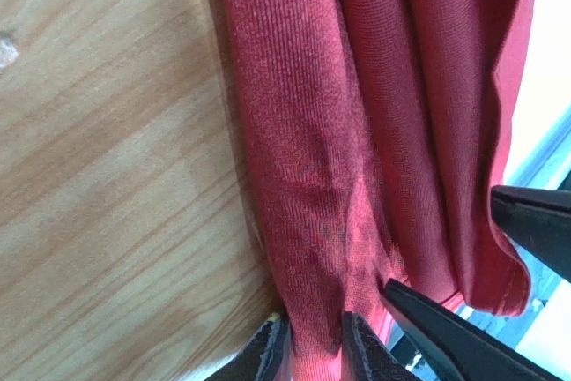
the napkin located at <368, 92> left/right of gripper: right
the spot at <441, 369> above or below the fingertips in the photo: below
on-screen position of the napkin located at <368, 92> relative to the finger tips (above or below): above
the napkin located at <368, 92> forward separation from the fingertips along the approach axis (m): 0.032
